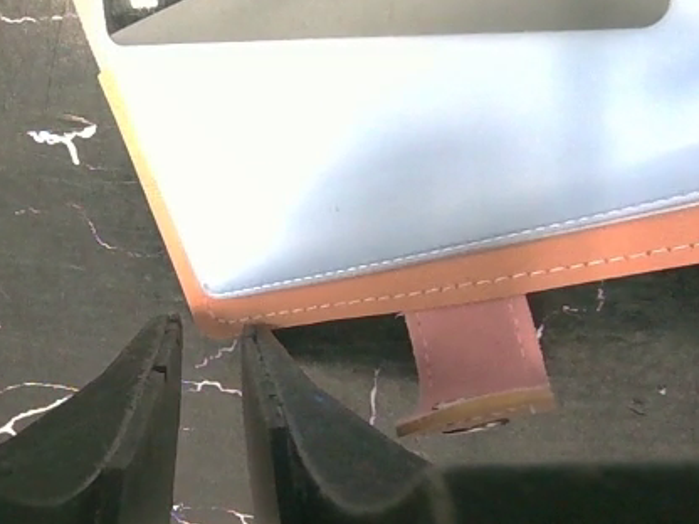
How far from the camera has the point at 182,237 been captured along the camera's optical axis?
0.135m

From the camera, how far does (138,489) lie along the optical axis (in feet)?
0.275

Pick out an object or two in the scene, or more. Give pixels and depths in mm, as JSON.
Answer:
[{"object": "card holder", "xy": [461, 145], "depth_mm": 117}]

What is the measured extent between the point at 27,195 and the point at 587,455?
12.4 cm

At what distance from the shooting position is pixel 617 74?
10.9cm

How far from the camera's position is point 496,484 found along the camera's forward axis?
3.4cm

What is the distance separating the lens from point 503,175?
0.386 ft

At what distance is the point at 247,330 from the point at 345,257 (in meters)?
0.025

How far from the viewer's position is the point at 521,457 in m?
0.149

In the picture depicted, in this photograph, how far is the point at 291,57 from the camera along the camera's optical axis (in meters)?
0.116

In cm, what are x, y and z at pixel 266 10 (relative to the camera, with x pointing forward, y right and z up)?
(11.3, -1.3, 3.9)

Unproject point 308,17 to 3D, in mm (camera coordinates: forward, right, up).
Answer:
(112, -7, 38)

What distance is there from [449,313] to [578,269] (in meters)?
0.023

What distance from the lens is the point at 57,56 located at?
13.5cm

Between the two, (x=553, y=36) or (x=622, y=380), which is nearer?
(x=553, y=36)

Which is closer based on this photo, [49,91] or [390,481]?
[390,481]

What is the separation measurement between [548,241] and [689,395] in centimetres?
4.1
